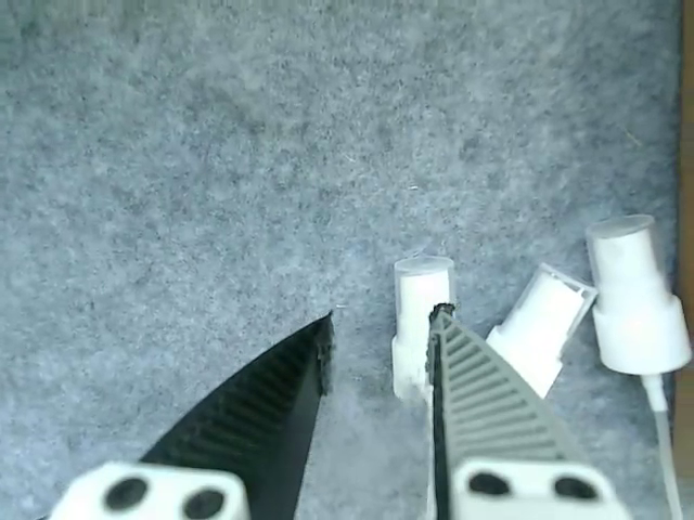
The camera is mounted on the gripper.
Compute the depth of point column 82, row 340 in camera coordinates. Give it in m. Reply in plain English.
Measured from the camera, point column 82, row 340 is 0.175 m away.
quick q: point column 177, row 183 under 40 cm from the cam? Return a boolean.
true
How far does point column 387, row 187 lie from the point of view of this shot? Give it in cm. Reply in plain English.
Along the camera's viewing axis, point column 387, row 187 is 14.9 cm out.
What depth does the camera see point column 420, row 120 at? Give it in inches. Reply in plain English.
Point column 420, row 120 is at a depth of 5.6 in.
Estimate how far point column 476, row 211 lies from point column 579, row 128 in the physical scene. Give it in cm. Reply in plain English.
From point column 579, row 128 to point column 476, row 211 it is 3.6 cm.
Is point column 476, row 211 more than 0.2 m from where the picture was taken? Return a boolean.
false
